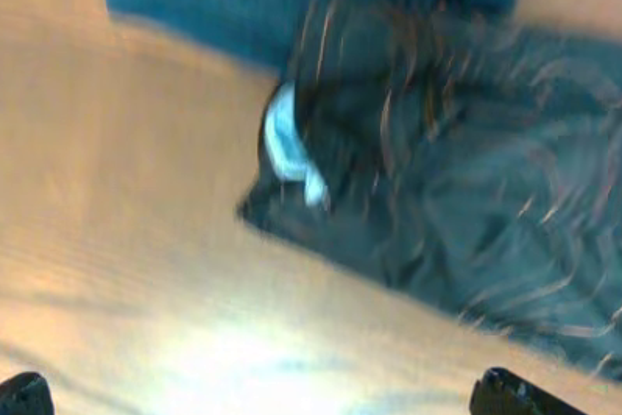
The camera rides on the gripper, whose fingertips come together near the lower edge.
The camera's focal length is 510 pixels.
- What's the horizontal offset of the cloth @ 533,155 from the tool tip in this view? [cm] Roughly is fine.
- Probably 18 centimetres right.
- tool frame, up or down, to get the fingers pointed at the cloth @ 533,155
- You'd move down.
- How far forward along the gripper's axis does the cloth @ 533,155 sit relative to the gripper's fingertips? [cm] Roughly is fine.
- 25 centimetres more.
